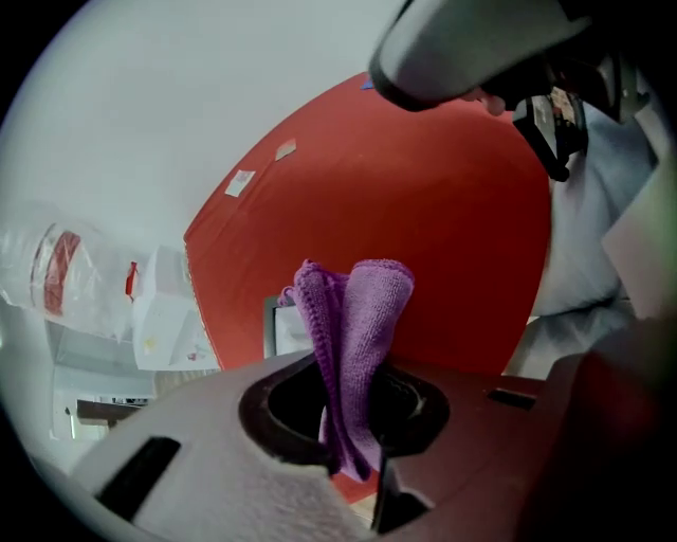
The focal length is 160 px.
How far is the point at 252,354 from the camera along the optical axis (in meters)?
0.180

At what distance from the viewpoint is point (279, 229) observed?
0.779ft

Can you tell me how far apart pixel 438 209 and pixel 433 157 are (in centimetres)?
9.9

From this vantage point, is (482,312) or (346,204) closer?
(482,312)

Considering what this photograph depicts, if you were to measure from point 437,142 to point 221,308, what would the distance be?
0.443 m

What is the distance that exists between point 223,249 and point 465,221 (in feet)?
1.317

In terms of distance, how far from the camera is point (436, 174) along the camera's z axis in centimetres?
16.9

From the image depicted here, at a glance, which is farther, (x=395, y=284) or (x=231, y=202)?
(x=231, y=202)

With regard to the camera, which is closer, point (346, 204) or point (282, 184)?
point (346, 204)

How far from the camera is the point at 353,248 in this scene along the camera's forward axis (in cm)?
17.7

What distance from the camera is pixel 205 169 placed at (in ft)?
1.312

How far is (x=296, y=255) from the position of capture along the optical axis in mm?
205

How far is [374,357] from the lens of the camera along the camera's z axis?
0.077 metres

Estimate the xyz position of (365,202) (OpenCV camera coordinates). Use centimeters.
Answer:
(3.4, -8.6, 19.3)

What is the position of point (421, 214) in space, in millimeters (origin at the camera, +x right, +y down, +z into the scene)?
(91, -62, 160)

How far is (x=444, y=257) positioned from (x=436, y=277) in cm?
2.2

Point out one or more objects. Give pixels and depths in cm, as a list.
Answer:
- cloth [358,308]: 8.7 cm

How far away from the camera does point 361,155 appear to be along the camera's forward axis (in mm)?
232
